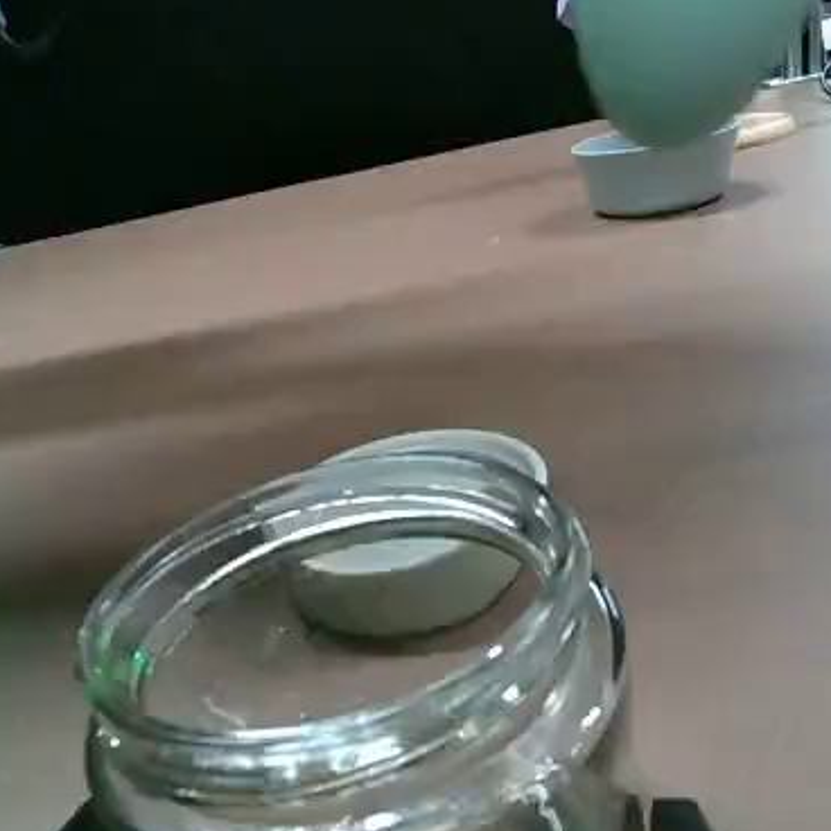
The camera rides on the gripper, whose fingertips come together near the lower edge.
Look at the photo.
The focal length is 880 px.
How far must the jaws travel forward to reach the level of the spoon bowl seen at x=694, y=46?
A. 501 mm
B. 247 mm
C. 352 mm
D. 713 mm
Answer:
B.
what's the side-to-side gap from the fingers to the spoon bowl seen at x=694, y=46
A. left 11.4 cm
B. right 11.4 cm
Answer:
B.
